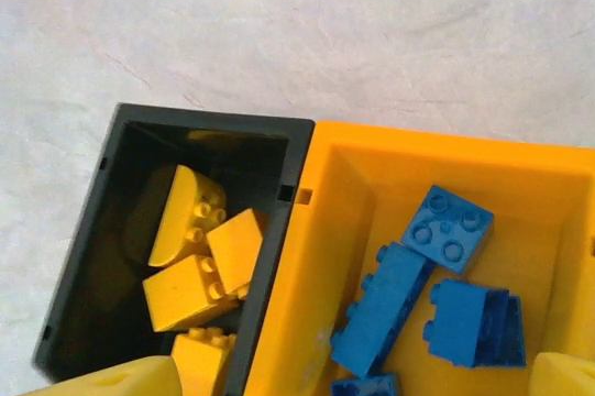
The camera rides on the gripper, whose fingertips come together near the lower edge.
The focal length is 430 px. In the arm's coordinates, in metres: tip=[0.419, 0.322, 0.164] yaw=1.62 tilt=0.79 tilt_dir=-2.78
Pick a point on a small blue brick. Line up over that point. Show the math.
Small blue brick: at (475, 331)
Going straight down, the gripper lands at: (437, 356)
Gap right in the image: about 0.023 m
Gap up in the image: about 0.011 m
Image right, in the arm's axes = (cos(yaw), sin(yaw)) = (cos(1.62), sin(1.62)) = (-0.049, 0.999)
Image up, in the arm's axes = (-sin(yaw), cos(yaw)) = (-0.999, -0.049)
Move = gap right * image right + gap up * image up = 0.023 * (-0.049, 0.999) + 0.011 * (-0.999, -0.049) = (-0.012, 0.022) m
Target = tip + move = (0.419, 0.322) + (-0.012, 0.022) = (0.407, 0.344) m
Distance to move = sqrt((-0.012)^2 + 0.022^2) = 0.025 m
Already lined up (within 0.02 m)? 0.025 >= 0.02, so no
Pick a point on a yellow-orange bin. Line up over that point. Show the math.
Yellow-orange bin: at (553, 197)
Going straight down, the gripper lands at: (437, 356)
Gap right in the image: about 0.058 m
Gap up in the image: about 0.063 m
Image right, in the arm's axes = (cos(yaw), sin(yaw)) = (cos(1.62), sin(1.62)) = (-0.049, 0.999)
Image up, in the arm's axes = (-sin(yaw), cos(yaw)) = (-0.999, -0.049)
Move = gap right * image right + gap up * image up = 0.058 * (-0.049, 0.999) + 0.063 * (-0.999, -0.049) = (-0.066, 0.055) m
Target = tip + move = (0.419, 0.322) + (-0.066, 0.055) = (0.353, 0.377) m
Distance to move = sqrt((-0.066)^2 + 0.055^2) = 0.086 m
Already lined up (within 0.02 m)? 0.086 >= 0.02, so no
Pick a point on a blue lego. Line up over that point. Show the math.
Blue lego: at (448, 230)
Going straight down, the gripper lands at: (437, 356)
Gap right in the image: about 0.014 m
Gap up in the image: about 0.055 m
Image right, in the arm's axes = (cos(yaw), sin(yaw)) = (cos(1.62), sin(1.62)) = (-0.049, 0.999)
Image up, in the arm's axes = (-sin(yaw), cos(yaw)) = (-0.999, -0.049)
Move = gap right * image right + gap up * image up = 0.014 * (-0.049, 0.999) + 0.055 * (-0.999, -0.049) = (-0.056, 0.011) m
Target = tip + move = (0.419, 0.322) + (-0.056, 0.011) = (0.363, 0.333) m
Distance to move = sqrt((-0.056)^2 + 0.011^2) = 0.057 m
Already lined up (within 0.02 m)? 0.057 >= 0.02, so no
